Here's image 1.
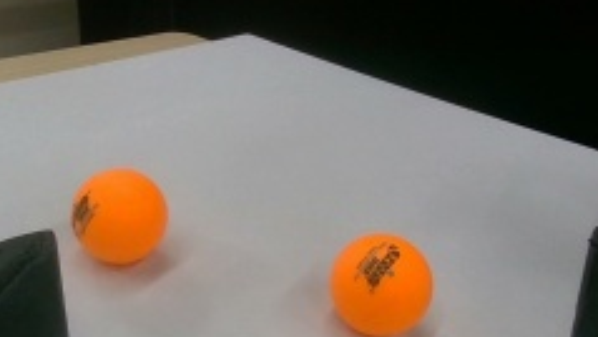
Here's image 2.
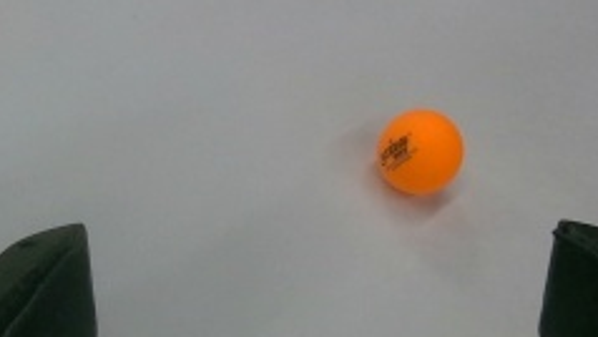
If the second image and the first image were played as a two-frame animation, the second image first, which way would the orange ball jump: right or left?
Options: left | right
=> left
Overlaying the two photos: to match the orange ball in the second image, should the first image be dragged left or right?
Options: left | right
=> right
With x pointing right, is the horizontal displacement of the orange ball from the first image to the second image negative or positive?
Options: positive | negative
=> positive
